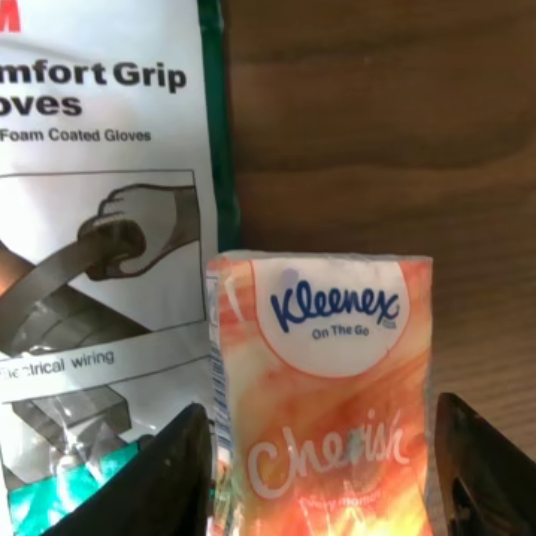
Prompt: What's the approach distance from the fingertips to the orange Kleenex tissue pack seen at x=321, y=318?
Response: The orange Kleenex tissue pack seen at x=321, y=318: 1.7 centimeters.

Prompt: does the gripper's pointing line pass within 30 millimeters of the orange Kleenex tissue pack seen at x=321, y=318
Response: yes

